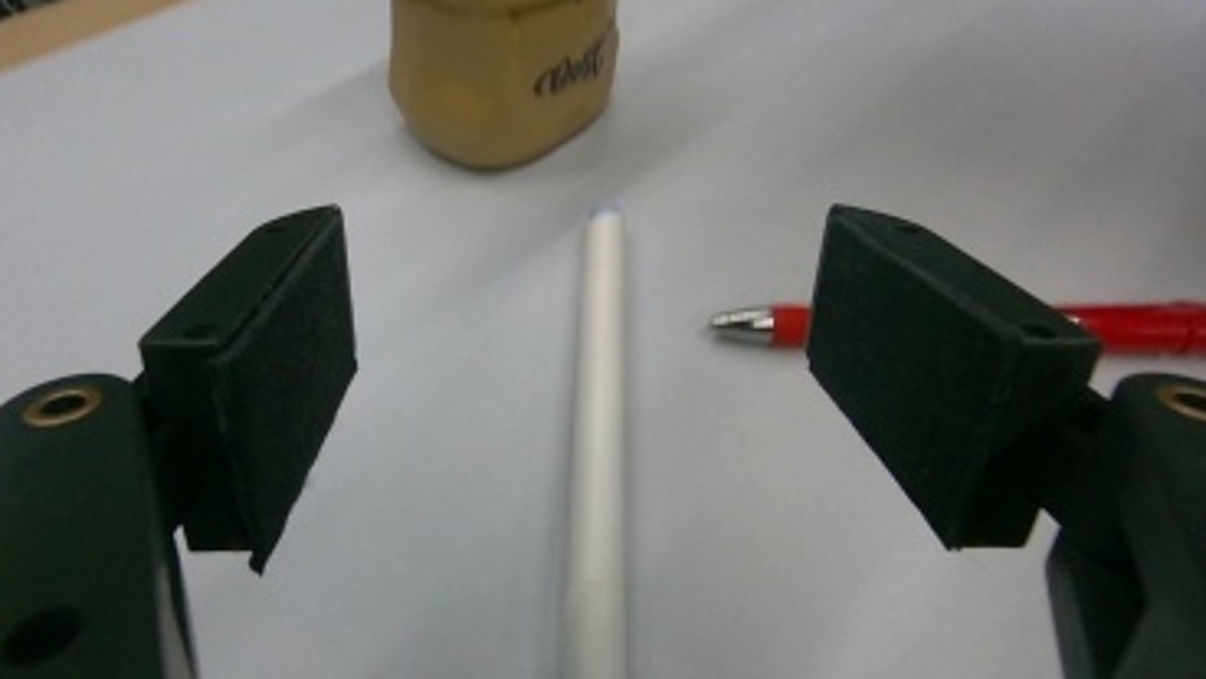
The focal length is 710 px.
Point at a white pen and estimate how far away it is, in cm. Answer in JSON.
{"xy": [598, 431], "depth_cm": 18.1}
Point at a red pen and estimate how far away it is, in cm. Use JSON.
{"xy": [1151, 326], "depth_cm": 18.8}
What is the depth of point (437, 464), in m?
0.181
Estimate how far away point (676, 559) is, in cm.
16.2
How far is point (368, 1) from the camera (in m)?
0.347
